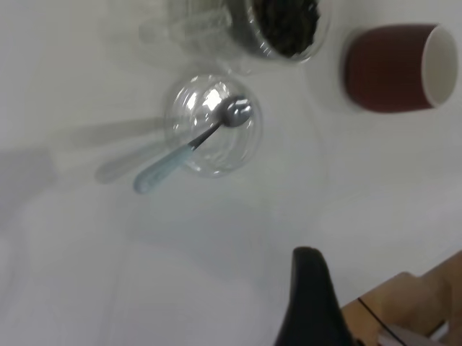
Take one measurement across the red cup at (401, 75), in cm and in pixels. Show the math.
Physical size: about 8.4 cm
Edge pixels: (401, 25), (401, 111)
Size in pixels = 111 - 25 = 86 px
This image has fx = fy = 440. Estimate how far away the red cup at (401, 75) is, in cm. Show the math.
Distance from the camera = focal length * physical size / size in pixels = 440 * 8.4 / 86 = 43.0 cm
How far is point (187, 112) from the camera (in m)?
0.355
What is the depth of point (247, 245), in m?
0.415
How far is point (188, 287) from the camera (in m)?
0.375
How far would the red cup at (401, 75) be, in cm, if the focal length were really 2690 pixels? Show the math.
Distance from the camera = focal length * physical size / size in pixels = 2690 * 8.4 / 86 = 262.7 cm
